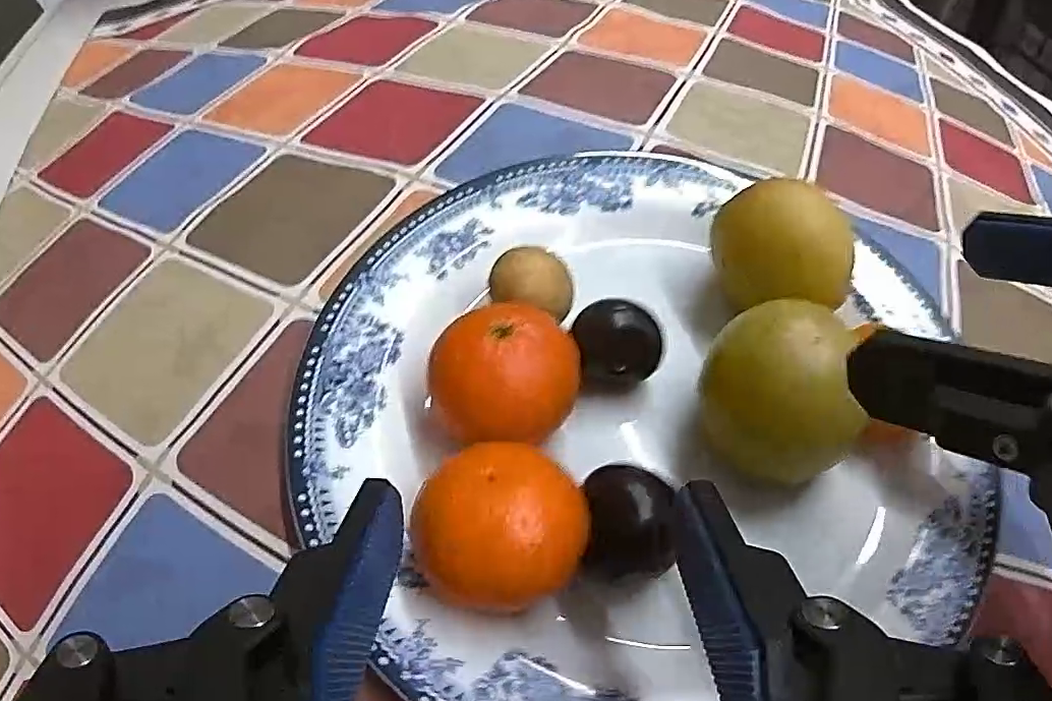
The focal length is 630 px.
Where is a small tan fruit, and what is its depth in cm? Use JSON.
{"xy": [532, 283], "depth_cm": 17.8}
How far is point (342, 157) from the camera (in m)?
0.260
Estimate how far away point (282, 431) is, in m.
0.174
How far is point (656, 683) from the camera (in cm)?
12.7
